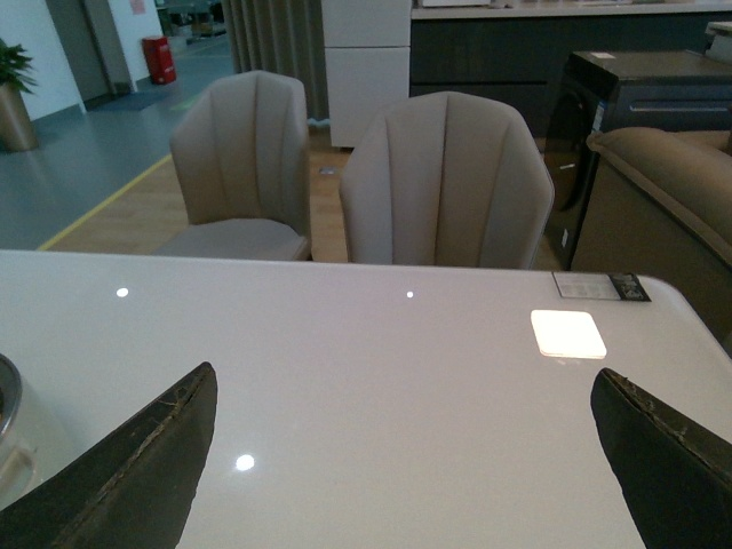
Operator: In this photo, does the surface at <371, 432> lie less than 39cm from the point the shot was taken from?
Robot: no
Operator: In this photo, does the surface at <351, 528> lie less than 70cm from the point the shot was taken from?
Robot: yes
Operator: In this photo, does the surface at <137, 502> lie less than 3cm from the point the shot was taken from?
Robot: no
